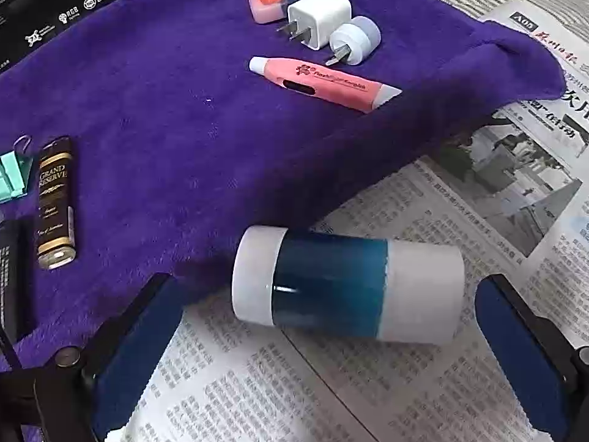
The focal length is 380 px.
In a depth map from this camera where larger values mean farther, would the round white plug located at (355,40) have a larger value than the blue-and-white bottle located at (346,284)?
Yes.
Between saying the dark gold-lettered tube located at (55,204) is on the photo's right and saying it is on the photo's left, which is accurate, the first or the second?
The second.
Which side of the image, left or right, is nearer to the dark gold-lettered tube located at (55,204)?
Left.
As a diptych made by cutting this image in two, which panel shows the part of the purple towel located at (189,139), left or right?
Left.
